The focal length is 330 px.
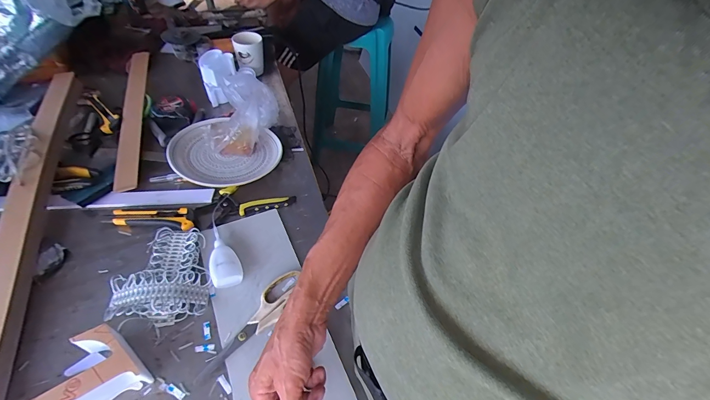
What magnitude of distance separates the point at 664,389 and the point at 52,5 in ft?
3.386

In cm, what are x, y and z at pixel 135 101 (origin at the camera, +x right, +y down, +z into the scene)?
(-49.9, -22.4, 76.0)

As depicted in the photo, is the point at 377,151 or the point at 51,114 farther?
the point at 51,114

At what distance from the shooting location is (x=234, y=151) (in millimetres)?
648

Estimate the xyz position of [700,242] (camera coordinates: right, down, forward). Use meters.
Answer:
(0.137, 0.017, 0.133)

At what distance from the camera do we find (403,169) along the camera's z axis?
16.34 inches

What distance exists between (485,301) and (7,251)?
656 millimetres

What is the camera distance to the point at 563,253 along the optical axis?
187mm

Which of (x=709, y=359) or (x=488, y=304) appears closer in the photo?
(x=709, y=359)

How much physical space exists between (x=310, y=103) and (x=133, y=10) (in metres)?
0.722

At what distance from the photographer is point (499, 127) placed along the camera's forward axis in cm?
21.1

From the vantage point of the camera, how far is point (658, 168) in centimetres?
14.0

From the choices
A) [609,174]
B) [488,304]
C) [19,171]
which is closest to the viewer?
[609,174]

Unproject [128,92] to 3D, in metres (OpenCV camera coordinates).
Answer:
(-0.512, -0.244, 0.756)

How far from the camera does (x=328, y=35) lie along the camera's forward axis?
125.7 centimetres

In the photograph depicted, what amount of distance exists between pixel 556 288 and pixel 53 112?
883mm

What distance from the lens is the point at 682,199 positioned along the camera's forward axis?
135 mm

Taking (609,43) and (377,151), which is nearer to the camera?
(609,43)

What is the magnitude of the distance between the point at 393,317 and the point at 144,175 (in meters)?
0.571

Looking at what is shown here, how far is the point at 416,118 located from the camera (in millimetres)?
358

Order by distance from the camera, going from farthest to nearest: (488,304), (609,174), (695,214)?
(488,304) → (609,174) → (695,214)

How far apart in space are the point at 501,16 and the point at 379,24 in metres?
1.252

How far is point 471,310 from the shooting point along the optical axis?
0.241 meters
